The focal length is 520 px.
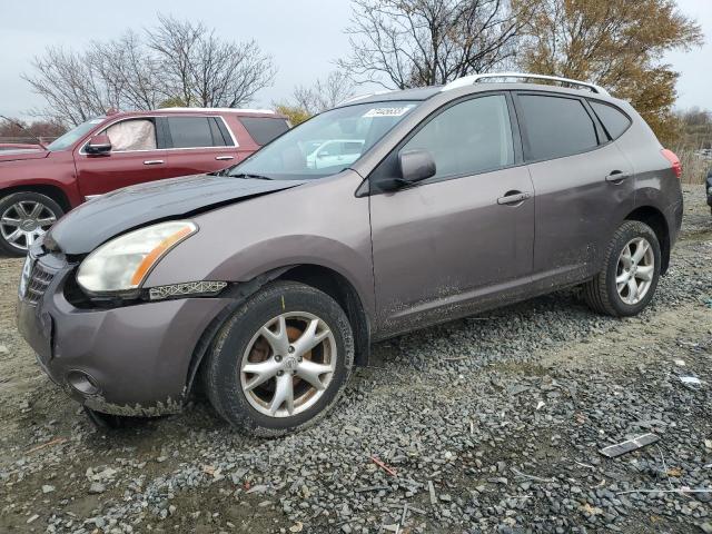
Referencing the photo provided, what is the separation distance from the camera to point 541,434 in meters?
2.46

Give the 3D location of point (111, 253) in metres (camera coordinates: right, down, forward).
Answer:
(-1.03, -0.06, 2.17)

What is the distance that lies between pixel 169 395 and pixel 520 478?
1522 mm

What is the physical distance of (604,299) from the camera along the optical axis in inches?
150

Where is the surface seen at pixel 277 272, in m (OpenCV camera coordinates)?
(-0.37, 0.02, 2.41)

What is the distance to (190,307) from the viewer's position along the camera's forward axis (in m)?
2.17

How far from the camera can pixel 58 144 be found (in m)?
6.87

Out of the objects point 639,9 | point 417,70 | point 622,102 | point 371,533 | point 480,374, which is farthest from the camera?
point 639,9

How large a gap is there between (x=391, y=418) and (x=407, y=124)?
1.58 meters

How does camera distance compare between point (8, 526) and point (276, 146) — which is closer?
point (8, 526)

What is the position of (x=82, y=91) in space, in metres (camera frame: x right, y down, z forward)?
(-12.40, -7.95, 23.39)

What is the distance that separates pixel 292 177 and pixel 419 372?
54.6 inches

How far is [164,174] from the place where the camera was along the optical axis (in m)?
7.01

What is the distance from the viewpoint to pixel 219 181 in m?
2.92

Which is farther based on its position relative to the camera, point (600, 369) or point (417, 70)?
point (417, 70)

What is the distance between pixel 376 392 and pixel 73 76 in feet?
84.6

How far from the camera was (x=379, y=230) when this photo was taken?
2.63 metres

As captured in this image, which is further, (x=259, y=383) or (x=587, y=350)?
(x=587, y=350)

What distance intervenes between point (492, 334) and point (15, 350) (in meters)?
3.37

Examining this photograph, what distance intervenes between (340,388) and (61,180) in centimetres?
554

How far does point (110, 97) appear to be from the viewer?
935 inches

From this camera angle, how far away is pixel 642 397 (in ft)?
9.11

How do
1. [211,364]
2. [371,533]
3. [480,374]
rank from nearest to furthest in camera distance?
[371,533] → [211,364] → [480,374]
